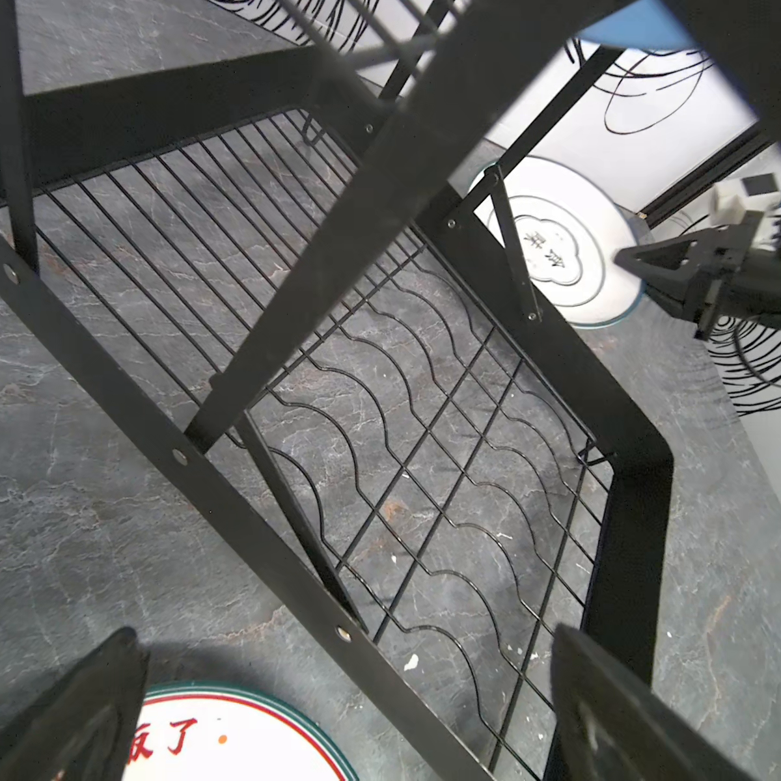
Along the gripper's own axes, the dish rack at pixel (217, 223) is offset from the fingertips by 0.09 m left, 0.05 m up and 0.25 m forward.
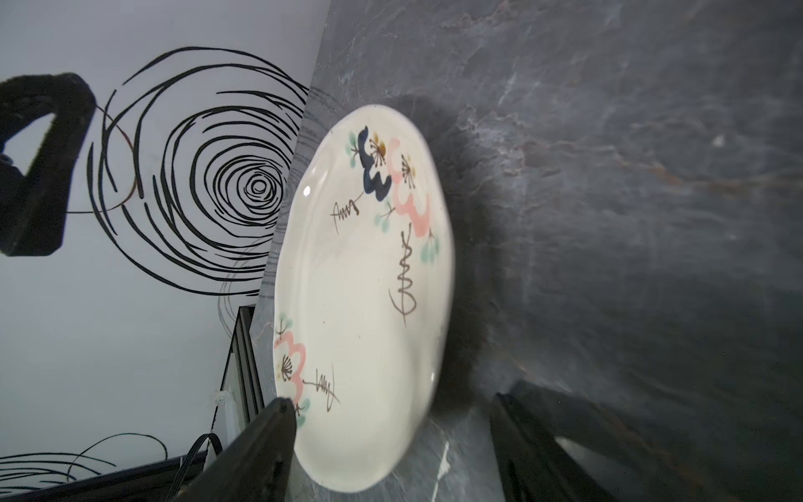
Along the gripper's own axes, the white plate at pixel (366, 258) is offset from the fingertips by 0.02 m left, 0.01 m up and 0.08 m forward.
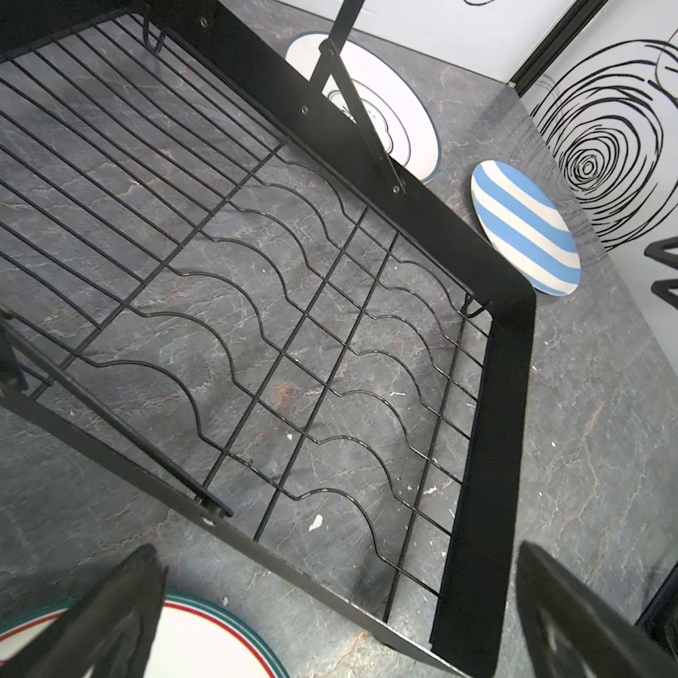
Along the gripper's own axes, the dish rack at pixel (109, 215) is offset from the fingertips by 0.15 m left, 0.05 m up and 0.19 m forward.
